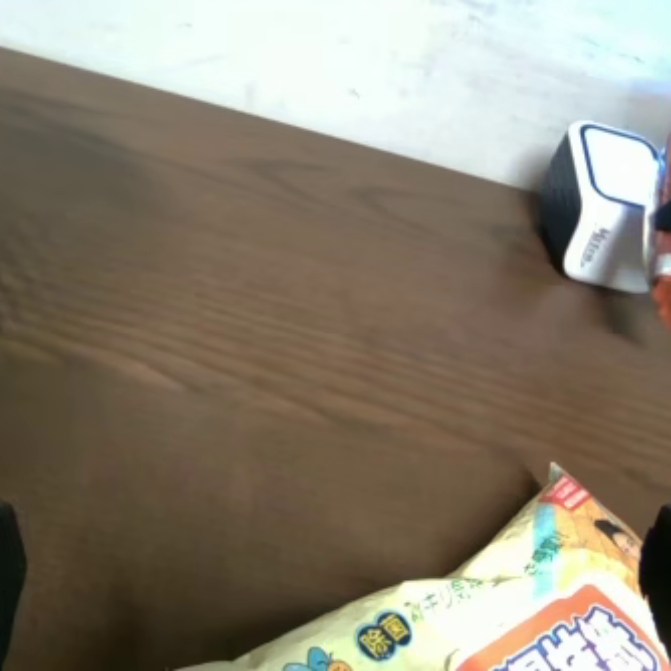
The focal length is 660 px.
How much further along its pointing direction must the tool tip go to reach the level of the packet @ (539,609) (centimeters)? About 8.4 cm.
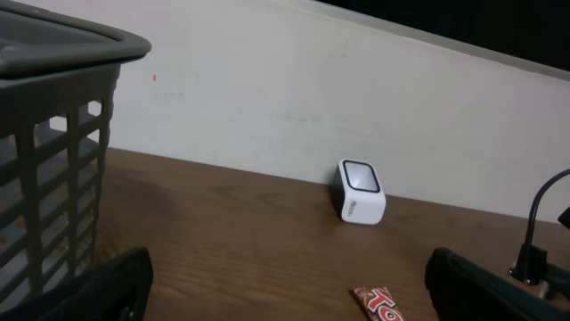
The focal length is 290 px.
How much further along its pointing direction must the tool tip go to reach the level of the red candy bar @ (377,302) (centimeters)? About 18.5 cm.
